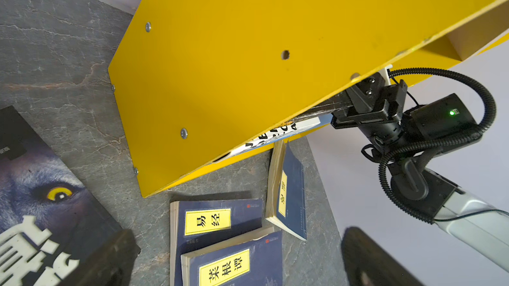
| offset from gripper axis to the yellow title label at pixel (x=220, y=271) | 17 mm left; 236 mm down |
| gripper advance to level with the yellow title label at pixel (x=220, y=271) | 125 mm |
